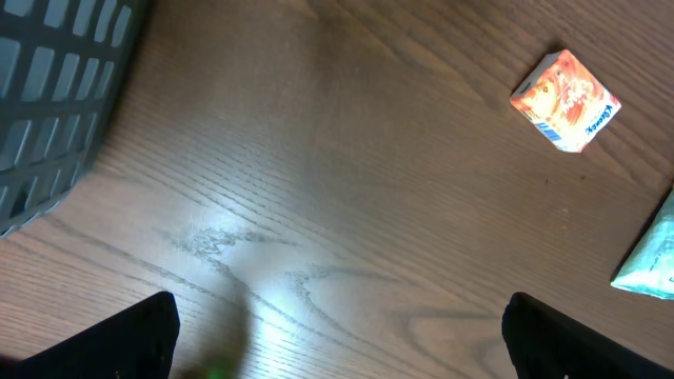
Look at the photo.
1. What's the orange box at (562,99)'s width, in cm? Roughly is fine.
7
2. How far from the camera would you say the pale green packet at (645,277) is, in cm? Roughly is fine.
36
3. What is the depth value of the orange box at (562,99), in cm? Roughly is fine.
28
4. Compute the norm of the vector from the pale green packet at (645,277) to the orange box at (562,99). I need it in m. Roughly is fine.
0.23
